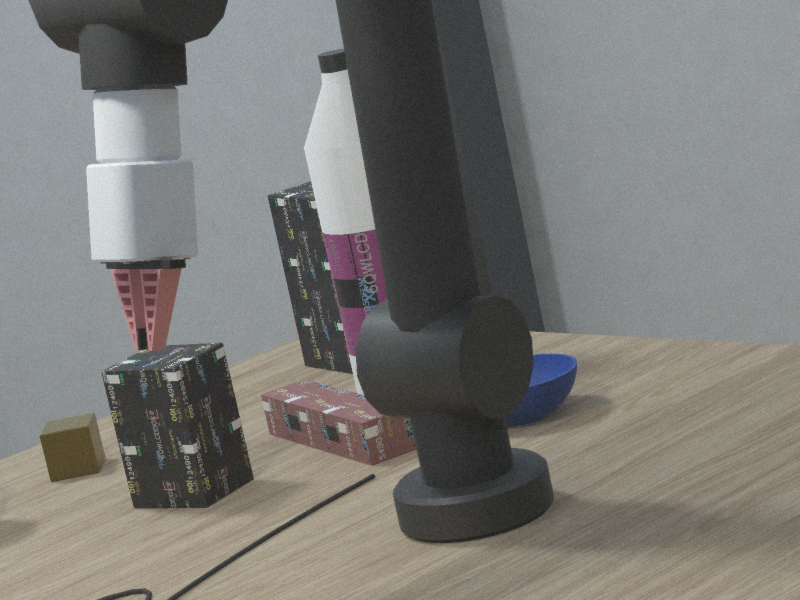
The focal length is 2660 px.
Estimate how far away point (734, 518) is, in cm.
187.4
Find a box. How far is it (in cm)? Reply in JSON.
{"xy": [336, 422], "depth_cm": 222.5}
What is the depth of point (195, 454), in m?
2.159
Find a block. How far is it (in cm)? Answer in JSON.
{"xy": [72, 447], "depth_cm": 234.0}
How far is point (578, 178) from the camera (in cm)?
528.0
